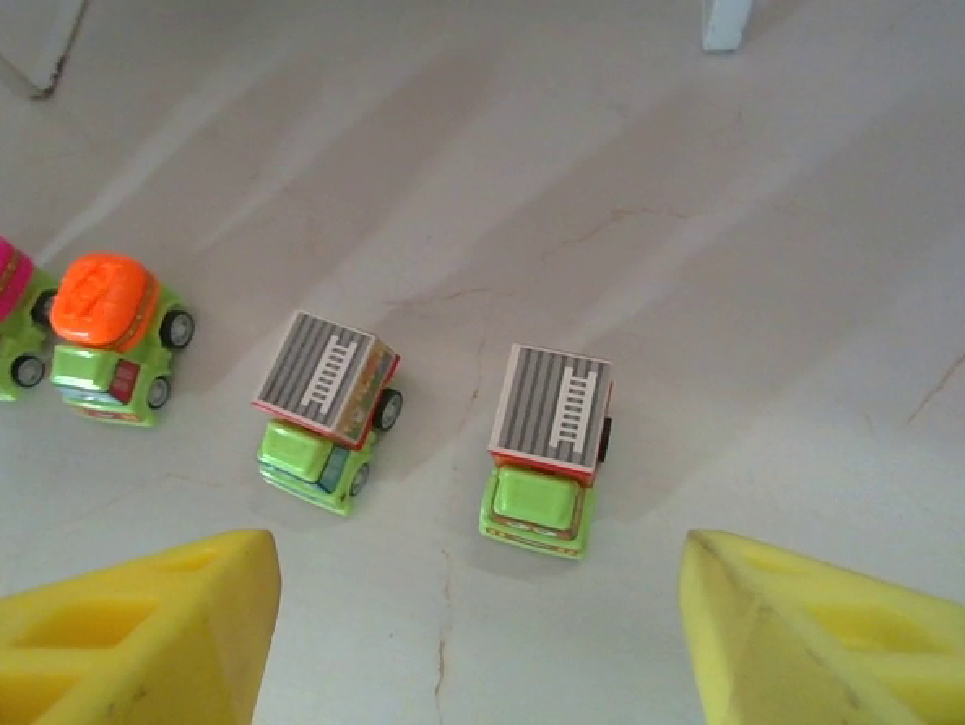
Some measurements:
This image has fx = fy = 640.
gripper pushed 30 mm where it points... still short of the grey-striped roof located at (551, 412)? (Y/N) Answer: Y.
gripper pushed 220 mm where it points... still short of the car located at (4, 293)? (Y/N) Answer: N.
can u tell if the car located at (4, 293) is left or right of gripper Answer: left
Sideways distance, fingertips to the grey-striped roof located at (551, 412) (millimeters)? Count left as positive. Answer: -18
